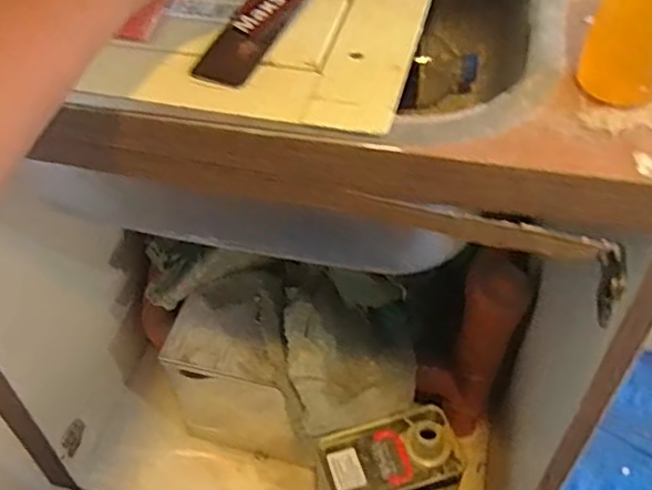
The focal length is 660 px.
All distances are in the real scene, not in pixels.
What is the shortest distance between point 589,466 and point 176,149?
100.8cm

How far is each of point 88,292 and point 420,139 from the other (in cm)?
73.5

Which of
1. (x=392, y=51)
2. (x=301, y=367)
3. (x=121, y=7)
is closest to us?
(x=121, y=7)

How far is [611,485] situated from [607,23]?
3.209 ft

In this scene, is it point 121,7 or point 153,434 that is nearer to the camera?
point 121,7

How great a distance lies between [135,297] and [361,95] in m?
0.763

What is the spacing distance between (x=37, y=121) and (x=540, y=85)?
0.302 metres

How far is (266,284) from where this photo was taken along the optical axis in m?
0.931

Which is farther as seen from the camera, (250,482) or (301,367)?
(250,482)

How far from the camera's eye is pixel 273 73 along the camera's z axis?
434 millimetres

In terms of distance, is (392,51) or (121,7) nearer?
(121,7)

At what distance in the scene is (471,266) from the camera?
906mm

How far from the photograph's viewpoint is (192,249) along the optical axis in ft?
3.027

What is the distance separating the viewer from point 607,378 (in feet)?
1.623

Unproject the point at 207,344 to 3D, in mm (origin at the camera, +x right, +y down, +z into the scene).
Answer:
(-166, 135, 905)

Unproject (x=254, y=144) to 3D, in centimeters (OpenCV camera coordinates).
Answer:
(-4.7, -6.4, 41.4)

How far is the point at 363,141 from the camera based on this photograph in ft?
1.280

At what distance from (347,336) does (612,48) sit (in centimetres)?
54.1

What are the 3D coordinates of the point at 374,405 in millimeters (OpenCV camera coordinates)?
(57, 196, 840)

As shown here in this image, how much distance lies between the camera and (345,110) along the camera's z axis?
1.325 feet

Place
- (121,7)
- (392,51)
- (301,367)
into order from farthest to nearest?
(301,367) → (392,51) → (121,7)

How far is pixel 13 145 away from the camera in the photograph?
0.312m

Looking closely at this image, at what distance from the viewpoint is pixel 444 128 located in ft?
1.319
